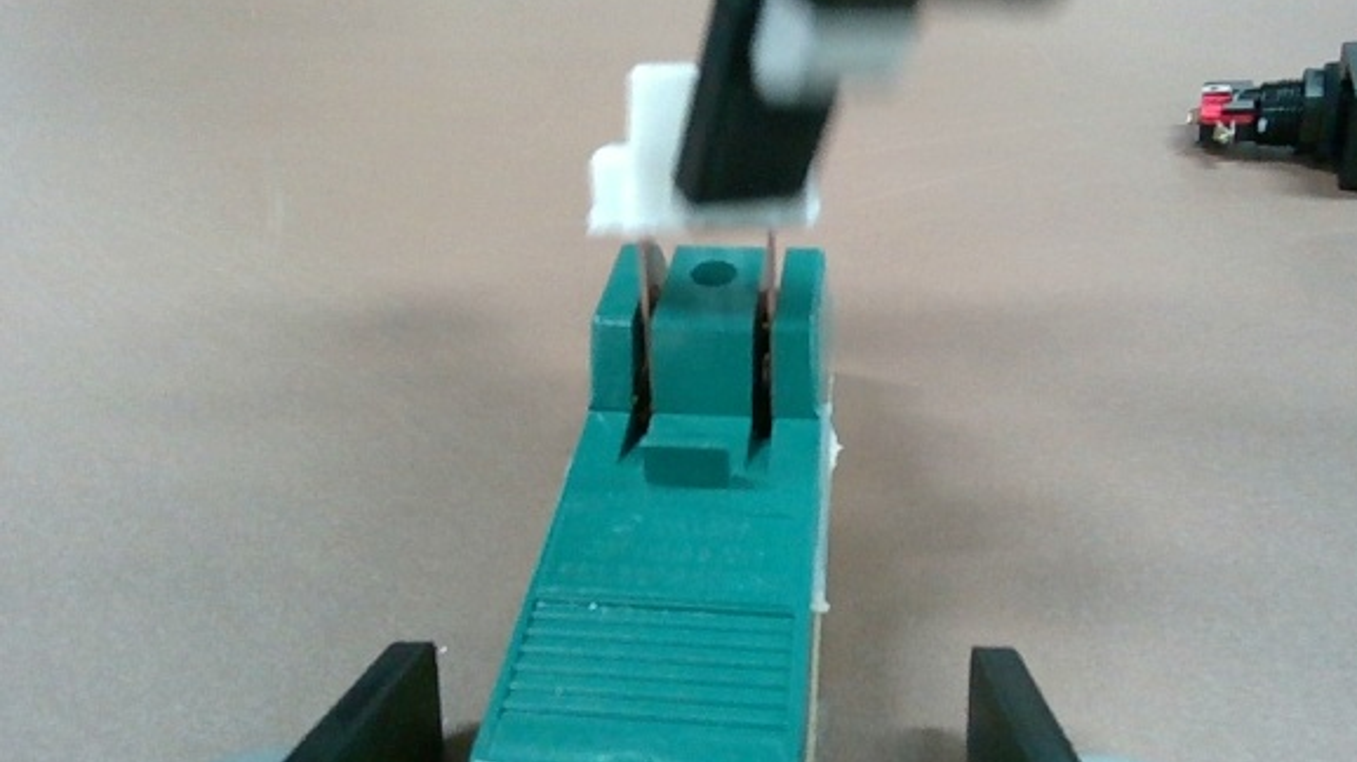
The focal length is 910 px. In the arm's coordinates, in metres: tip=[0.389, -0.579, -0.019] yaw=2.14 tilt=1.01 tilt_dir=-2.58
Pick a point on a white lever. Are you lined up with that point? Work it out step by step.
White lever: pixel (664, 179)
Where the gripper would land if lowered straight down: (702, 702)
Error right in the picture ≈ -0.004 m
Error up in the picture ≈ 0.047 m
Picture right, in the arm's axes = (cos(yaw), sin(yaw)) = (cos(2.14), sin(2.14)) = (-0.539, 0.842)
Picture up, in the arm's axes = (-sin(yaw), cos(yaw)) = (-0.842, -0.539)
Move = error right × picture right + error up × picture up = -0.004 × (-0.539, 0.842) + 0.047 × (-0.842, -0.539) = (-0.037, -0.029) m
Target = tip + move = (0.389, -0.579) + (-0.037, -0.029) = (0.352, -0.608) m
Length of the move = √((-0.037)² + (-0.029)²) = 0.047 m
Lined up (within 0.02 m)? 0.047 ≥ 0.02, so no
